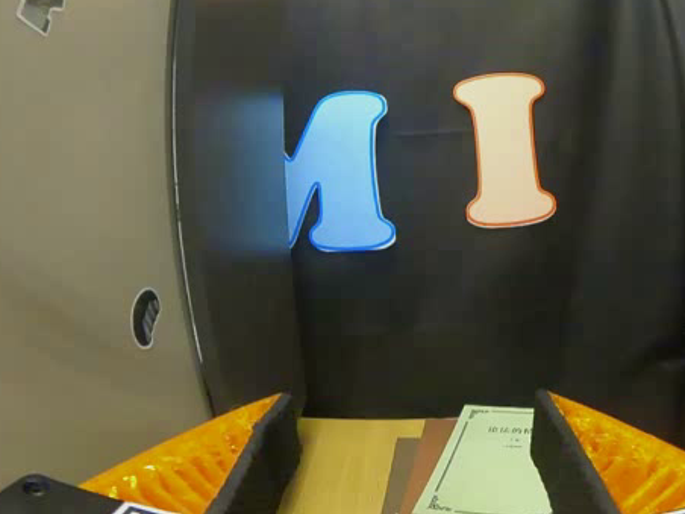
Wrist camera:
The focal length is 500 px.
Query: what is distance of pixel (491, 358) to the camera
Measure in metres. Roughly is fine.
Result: approximately 0.80 metres
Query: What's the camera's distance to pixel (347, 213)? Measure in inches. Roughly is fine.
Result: approximately 31 inches
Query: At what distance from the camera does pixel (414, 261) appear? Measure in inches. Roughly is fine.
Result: approximately 31 inches
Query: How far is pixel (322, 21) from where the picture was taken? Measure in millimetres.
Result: approximately 750 millimetres
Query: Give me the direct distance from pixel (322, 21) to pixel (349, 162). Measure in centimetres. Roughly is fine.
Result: approximately 29 centimetres
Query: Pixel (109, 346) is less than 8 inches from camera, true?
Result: no
